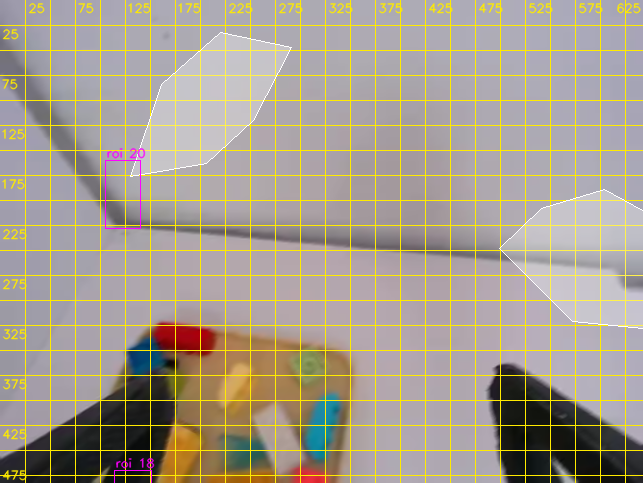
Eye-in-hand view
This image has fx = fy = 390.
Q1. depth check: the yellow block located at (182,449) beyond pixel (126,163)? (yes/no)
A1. No

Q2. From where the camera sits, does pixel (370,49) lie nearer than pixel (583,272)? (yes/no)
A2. Yes

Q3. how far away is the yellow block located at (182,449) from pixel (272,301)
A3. That's roughly 19.6 centimetres.

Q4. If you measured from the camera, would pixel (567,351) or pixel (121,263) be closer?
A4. Pixel (567,351) is closest.

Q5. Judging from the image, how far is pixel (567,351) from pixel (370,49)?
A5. Estimated: 39.5 centimetres.

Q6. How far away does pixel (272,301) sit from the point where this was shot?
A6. Close to 51.4 centimetres.

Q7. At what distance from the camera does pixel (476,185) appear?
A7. I'd say 47.1 centimetres.

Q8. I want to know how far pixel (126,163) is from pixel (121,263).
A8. Just about 14.5 centimetres.

